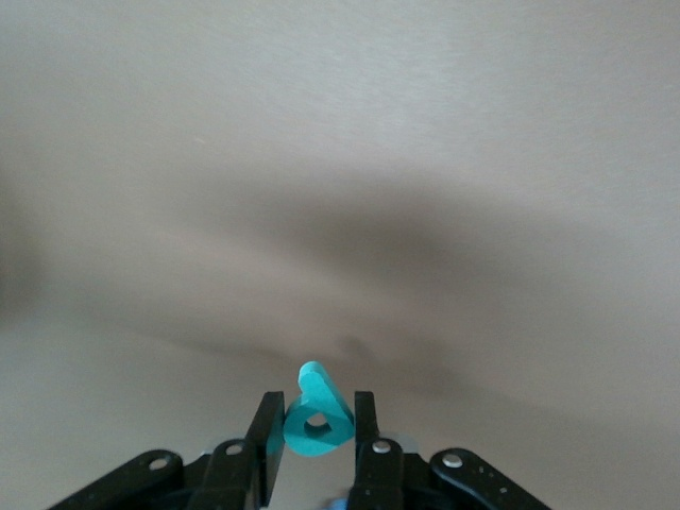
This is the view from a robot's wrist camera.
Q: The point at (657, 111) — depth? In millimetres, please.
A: 170mm from the camera.
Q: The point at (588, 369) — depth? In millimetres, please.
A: 203mm from the camera.
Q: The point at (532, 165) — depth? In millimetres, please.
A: 179mm from the camera.
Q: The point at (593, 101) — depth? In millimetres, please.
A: 171mm from the camera.
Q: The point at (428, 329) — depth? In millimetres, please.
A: 204mm from the camera.
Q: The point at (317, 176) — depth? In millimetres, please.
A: 188mm from the camera.
